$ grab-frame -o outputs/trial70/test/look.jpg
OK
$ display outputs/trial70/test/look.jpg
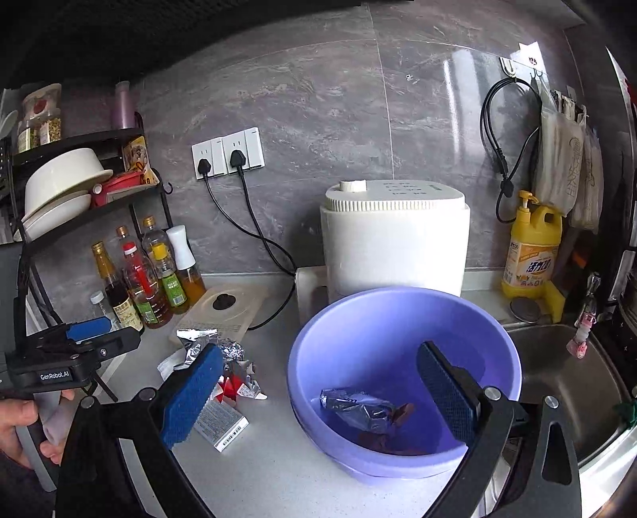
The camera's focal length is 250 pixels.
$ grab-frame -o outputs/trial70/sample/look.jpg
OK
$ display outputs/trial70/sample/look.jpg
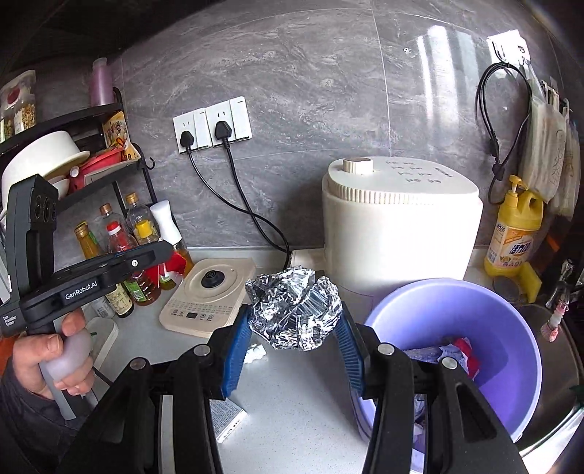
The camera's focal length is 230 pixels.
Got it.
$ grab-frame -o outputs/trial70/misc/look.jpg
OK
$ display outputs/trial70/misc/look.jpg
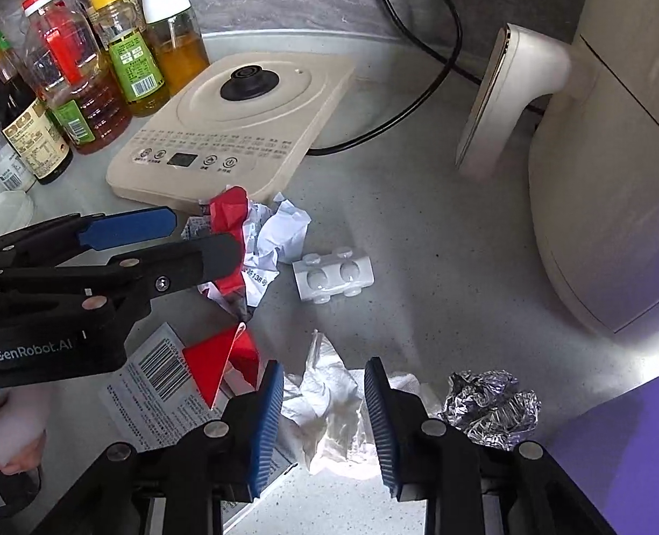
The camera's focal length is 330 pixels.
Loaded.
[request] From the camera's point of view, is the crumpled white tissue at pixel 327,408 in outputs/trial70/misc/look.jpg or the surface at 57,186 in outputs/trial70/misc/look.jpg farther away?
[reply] the surface at 57,186 in outputs/trial70/misc/look.jpg
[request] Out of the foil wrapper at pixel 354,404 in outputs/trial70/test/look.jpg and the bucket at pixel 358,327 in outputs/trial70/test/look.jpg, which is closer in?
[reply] the foil wrapper
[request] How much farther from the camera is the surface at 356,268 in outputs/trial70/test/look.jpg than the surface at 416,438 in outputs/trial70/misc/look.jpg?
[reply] 0.213 metres
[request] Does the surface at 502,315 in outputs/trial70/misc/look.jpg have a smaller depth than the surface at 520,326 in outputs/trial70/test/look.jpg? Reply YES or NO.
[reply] YES
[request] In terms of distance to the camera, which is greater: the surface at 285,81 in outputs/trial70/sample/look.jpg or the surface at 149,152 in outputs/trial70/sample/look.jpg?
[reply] the surface at 149,152 in outputs/trial70/sample/look.jpg
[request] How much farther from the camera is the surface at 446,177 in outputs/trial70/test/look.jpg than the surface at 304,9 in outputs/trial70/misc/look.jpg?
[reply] 0.145 metres
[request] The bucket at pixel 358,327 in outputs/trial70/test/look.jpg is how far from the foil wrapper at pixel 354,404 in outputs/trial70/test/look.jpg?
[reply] 0.085 metres
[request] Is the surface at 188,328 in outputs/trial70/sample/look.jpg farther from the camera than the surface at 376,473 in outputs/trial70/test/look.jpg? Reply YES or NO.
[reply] YES
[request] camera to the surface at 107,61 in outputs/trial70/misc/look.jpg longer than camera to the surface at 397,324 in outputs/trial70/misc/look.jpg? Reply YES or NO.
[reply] YES
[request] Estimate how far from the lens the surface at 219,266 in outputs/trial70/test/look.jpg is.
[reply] 0.613 metres
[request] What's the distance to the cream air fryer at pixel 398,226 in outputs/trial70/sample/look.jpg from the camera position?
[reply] 0.193 metres
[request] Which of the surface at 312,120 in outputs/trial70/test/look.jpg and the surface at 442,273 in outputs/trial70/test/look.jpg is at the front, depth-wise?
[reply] the surface at 442,273 in outputs/trial70/test/look.jpg
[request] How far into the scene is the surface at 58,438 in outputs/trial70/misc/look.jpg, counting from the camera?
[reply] 0.148 metres
